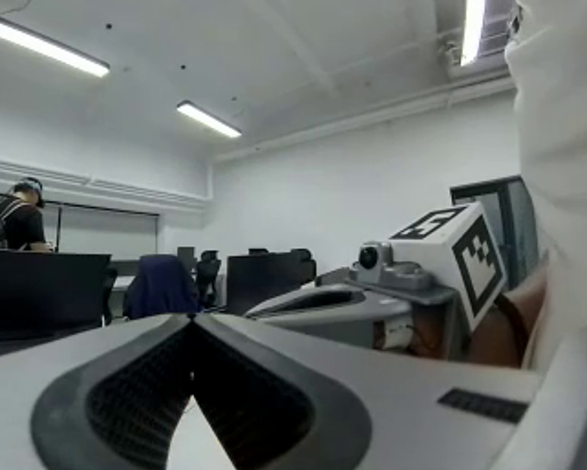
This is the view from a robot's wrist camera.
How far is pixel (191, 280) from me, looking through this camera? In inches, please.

72.9 in

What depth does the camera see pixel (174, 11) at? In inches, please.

76.4 in

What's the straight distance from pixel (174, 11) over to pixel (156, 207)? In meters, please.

2.920 m

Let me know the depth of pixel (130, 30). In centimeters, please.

196.8 cm

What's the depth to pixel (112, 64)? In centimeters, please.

235.5 cm

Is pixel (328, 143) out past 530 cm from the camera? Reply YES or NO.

NO

